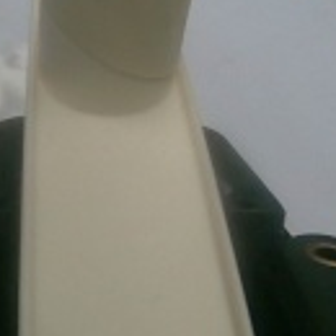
**Along the viewing direction, how far away is the spot at pixel (x=133, y=125) in inches?**
3.6

**Who's closer to the camera, the spot at pixel (x=37, y=267) or the spot at pixel (x=205, y=89)?**
spot at pixel (x=37, y=267)

**Could you work out the distance between the spot at pixel (x=205, y=146) and the spot at pixel (x=200, y=213) in inches?**
0.5

**From where this photo was taken, how far away is the spot at pixel (x=133, y=262) in inches?**
3.0

